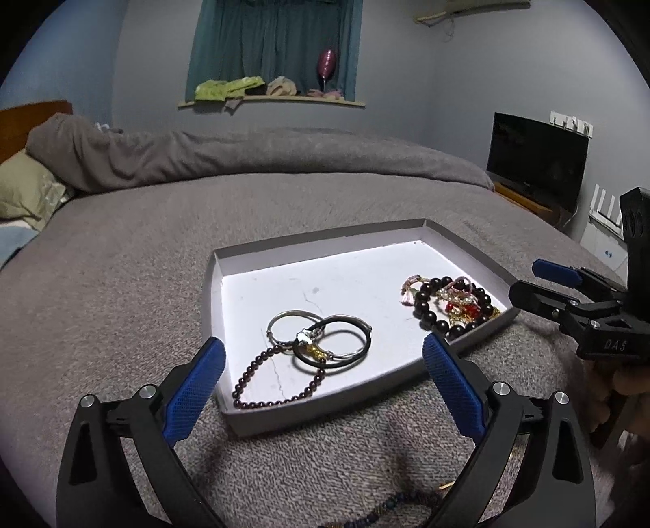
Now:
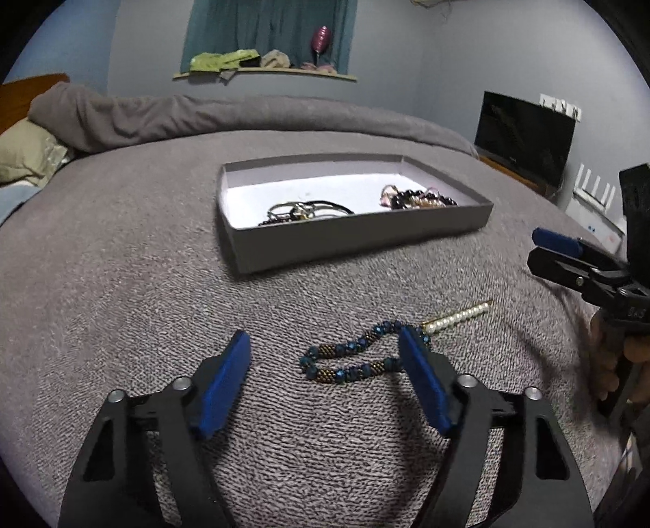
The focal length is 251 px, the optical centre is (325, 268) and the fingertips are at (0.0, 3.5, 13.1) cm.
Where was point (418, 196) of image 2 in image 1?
[446, 287]
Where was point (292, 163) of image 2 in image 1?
[297, 243]
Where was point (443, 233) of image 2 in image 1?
[473, 345]
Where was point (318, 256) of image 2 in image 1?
[328, 414]
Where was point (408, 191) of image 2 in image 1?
[435, 281]
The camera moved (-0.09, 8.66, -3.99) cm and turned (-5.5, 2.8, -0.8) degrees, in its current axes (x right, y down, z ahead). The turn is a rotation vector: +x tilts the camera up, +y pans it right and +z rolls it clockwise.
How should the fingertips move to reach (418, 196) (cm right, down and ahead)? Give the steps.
Same point in image 1: (446, 287)
Lens distortion: too large to triangulate
Depth ~ 29.2 cm
Right of the camera ~ 11.7 cm
Down from the camera ~ -9.1 cm
Offset = (right, down, depth) - fingertips = (11.7, -9.1, 29.2) - (0.0, 3.5, 13.1) = (11.7, -12.6, 16.1) cm
Between the fingers? no
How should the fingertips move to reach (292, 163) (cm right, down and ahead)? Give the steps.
Same point in image 1: (297, 243)
Lens distortion: too large to triangulate
Depth ~ 31.8 cm
Right of the camera ~ -4.5 cm
Down from the camera ~ -14.3 cm
Offset = (right, down, depth) - fingertips = (-4.5, -14.3, 31.8) - (0.0, 3.5, 13.1) = (-4.5, -17.8, 18.7) cm
Between the fingers? no
